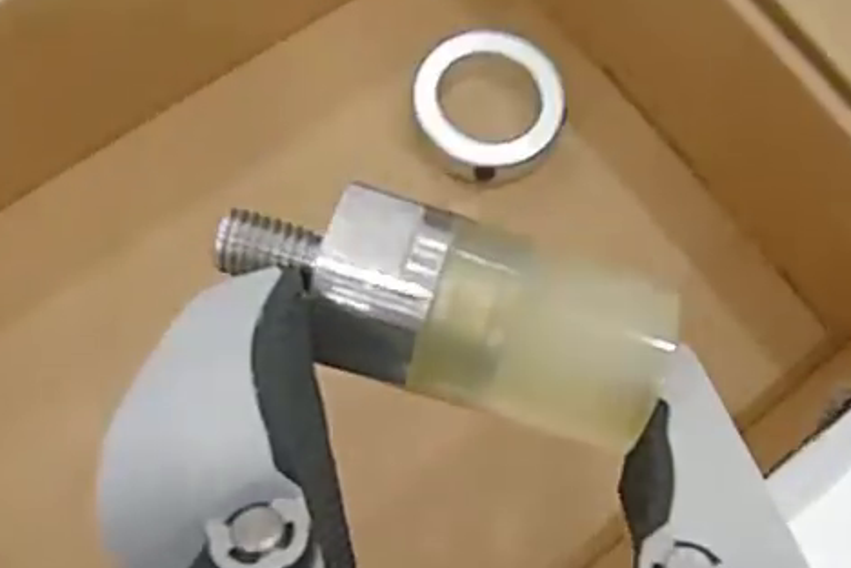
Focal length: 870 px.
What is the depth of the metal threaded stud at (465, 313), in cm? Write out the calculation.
Physical size ~ 6.8 cm
Edge pixels: (218, 231), (660, 379)
Size in the image = sqrt((660 - 218)**2 + (379 - 231)**2) = 466 px
Distance = focal length * physical size / size in the image = 870 * 6.8 / 466 = 12.7 cm
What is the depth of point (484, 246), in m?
0.125
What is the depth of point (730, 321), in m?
0.286
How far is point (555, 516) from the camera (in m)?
0.260
